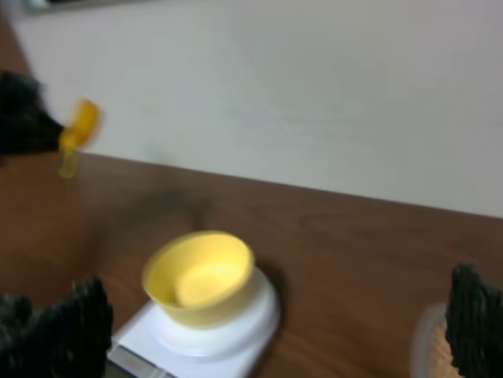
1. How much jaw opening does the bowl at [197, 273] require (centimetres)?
Just about 11.8 centimetres.
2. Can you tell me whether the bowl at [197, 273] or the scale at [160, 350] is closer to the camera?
The scale is closest.
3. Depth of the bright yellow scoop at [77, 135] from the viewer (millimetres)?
419 millimetres.
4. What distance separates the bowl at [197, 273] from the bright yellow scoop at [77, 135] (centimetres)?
Roughly 22.7 centimetres.
